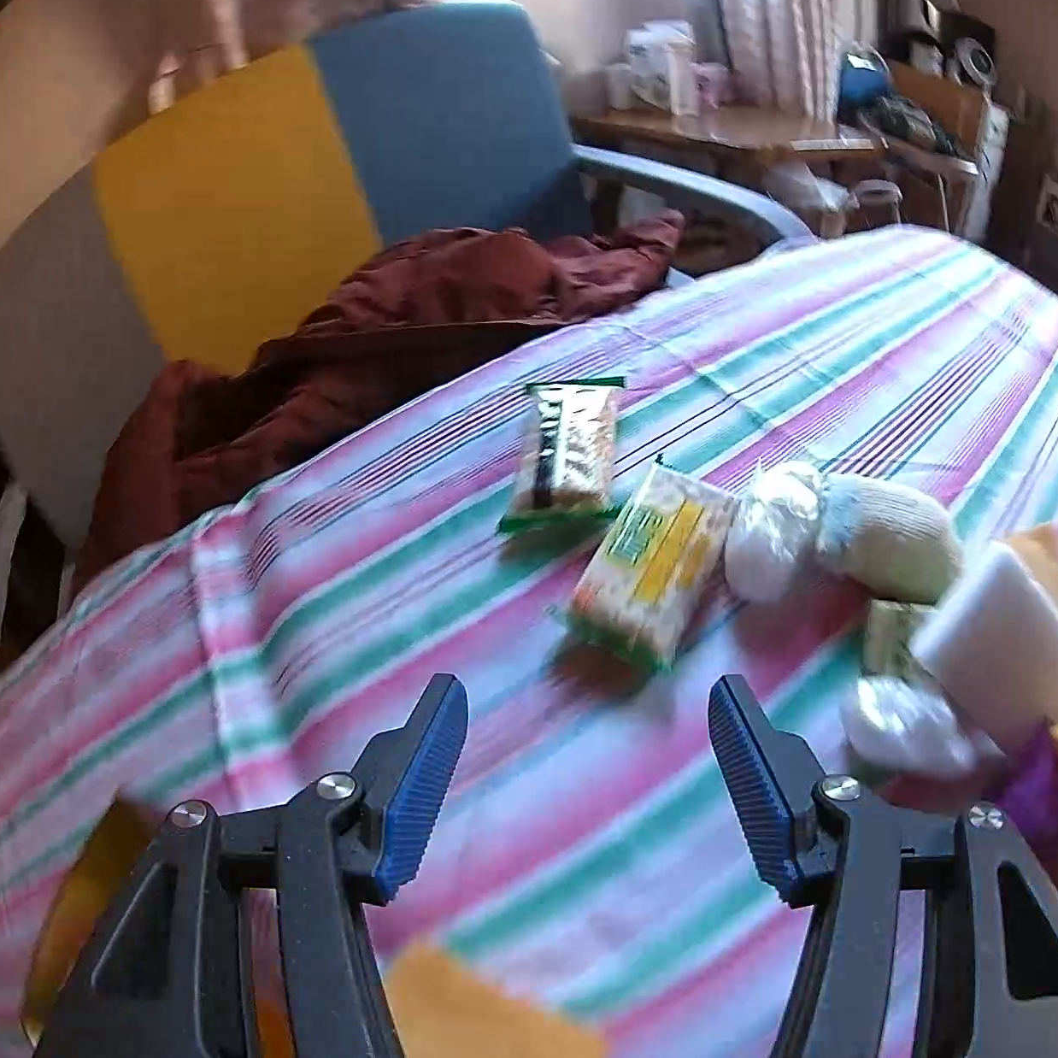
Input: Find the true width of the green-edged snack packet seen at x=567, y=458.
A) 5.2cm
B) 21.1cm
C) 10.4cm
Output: A
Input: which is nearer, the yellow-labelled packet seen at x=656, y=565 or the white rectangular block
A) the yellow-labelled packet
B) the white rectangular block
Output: B
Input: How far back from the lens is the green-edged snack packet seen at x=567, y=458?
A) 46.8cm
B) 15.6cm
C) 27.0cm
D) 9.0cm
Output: C
